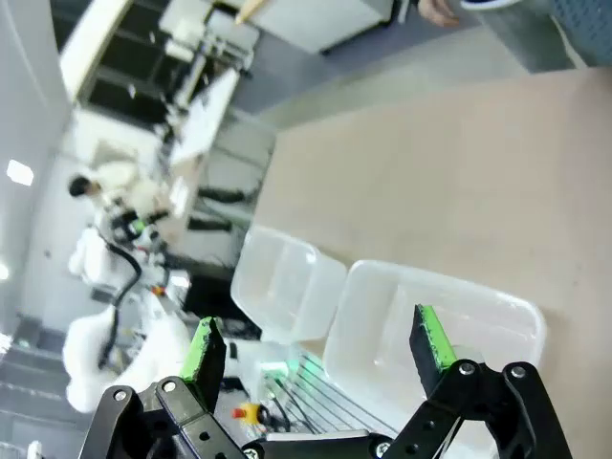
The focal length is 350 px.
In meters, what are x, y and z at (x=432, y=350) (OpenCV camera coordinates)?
(0.042, 0.039, 0.109)

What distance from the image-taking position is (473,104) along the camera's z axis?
0.564 meters

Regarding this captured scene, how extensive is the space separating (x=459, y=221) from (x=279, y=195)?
25.37 inches

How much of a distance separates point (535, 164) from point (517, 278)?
0.580ft

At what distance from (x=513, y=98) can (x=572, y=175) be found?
0.188 m

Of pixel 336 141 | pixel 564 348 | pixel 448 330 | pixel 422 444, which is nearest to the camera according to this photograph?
pixel 422 444

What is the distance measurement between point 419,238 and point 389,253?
0.070 metres

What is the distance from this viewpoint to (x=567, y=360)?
0.334m

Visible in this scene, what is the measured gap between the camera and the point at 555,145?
42.1 cm

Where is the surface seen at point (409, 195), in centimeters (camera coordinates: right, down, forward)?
(19.0, -7.8, 64.2)

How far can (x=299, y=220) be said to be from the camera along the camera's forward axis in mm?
930

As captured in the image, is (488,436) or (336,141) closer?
(488,436)

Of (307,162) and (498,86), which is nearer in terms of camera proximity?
(498,86)

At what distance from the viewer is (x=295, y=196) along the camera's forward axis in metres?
0.981

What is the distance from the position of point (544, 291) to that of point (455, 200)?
8.80 inches

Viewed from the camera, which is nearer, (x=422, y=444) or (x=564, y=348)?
(x=422, y=444)

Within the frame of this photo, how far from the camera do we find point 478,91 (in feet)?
1.839

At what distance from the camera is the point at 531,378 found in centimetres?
8.3

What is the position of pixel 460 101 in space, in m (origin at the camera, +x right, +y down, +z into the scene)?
(0.289, -0.259, 0.592)

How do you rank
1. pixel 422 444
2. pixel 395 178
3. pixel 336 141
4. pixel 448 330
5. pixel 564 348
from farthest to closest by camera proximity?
pixel 336 141
pixel 395 178
pixel 448 330
pixel 564 348
pixel 422 444

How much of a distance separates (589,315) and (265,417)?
81.1 cm

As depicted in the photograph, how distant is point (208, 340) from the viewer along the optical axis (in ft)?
0.413

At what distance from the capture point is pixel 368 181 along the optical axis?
748 mm
